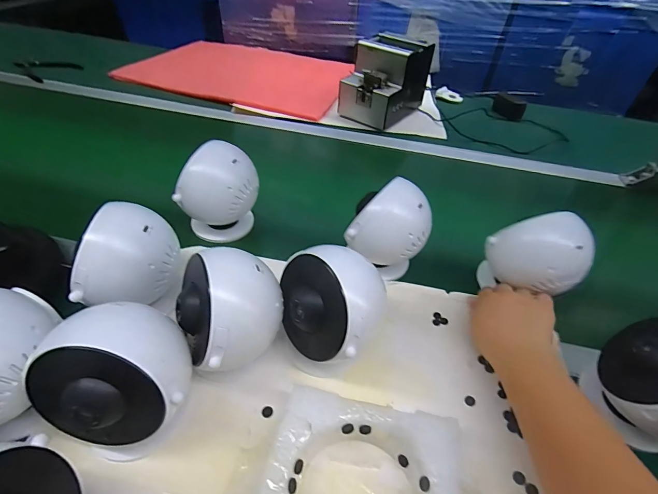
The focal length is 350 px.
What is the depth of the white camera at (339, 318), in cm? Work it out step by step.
Edge pixels: (327, 244), (327, 377)
Real size ≈ 12.5 cm
Size in pixels = 377 − 244 = 133 px
Depth = focal length × real size ÷ size in pixels = 350 × 12.5 ÷ 133 = 32.9 cm
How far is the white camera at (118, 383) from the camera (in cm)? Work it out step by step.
Edge pixels: (24, 374), (192, 374)
Real size ≈ 13.2 cm
Size in pixels = 192 − 24 = 168 px
Depth = focal length × real size ÷ size in pixels = 350 × 13.2 ÷ 168 = 27.5 cm
